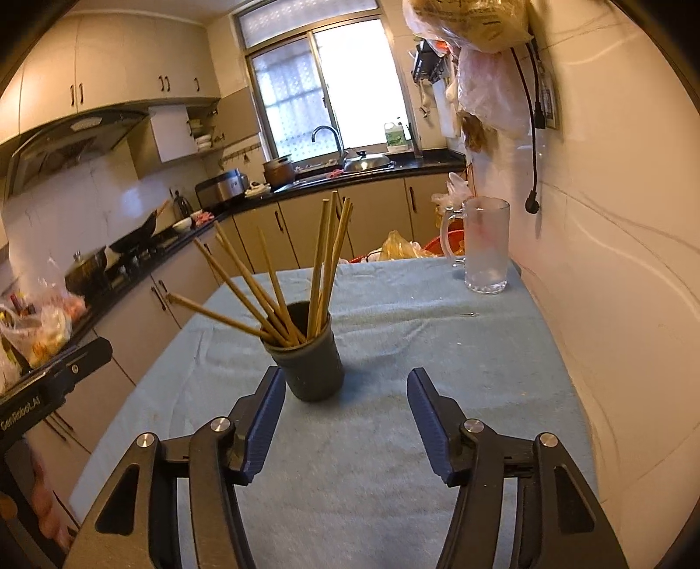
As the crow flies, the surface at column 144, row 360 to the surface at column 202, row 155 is 170 cm.
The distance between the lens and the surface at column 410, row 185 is 128 cm.
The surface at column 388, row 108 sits 155 cm from the camera.
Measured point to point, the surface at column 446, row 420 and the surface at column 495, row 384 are 24 cm apart.
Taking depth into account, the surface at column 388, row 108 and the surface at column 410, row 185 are 83 cm apart.
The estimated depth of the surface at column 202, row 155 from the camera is 174 cm.
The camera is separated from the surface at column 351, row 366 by 35 cm.
